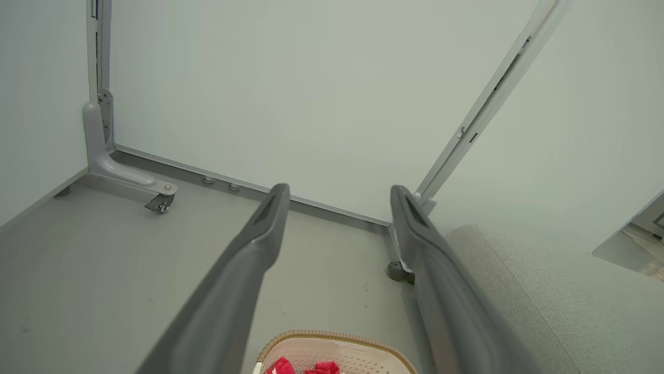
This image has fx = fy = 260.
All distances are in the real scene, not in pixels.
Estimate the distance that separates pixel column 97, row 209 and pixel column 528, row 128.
Around 124.5 cm.
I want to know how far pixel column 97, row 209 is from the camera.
The camera is 62.6 cm from pixel column 97, row 209.
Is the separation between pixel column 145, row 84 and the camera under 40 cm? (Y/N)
N
